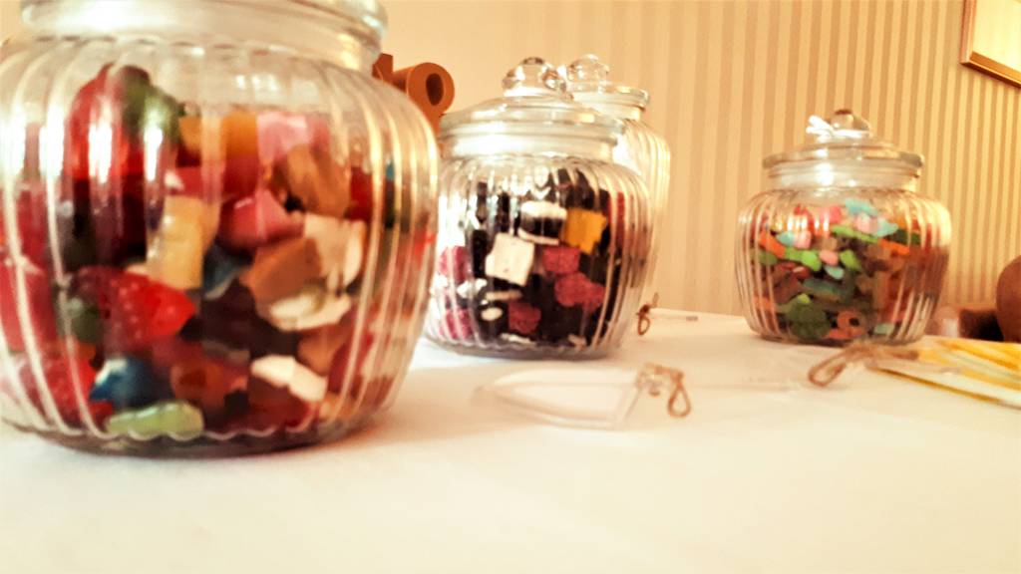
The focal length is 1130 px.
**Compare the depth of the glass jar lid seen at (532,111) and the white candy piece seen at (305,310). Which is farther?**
the glass jar lid

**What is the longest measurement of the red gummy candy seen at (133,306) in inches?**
roughly 1.8 inches

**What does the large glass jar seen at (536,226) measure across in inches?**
roughly 5.1 inches

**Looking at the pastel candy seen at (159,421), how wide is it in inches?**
roughly 0.5 inches

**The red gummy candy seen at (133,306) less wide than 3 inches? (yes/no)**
yes

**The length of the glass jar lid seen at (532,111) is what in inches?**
roughly 4.3 inches

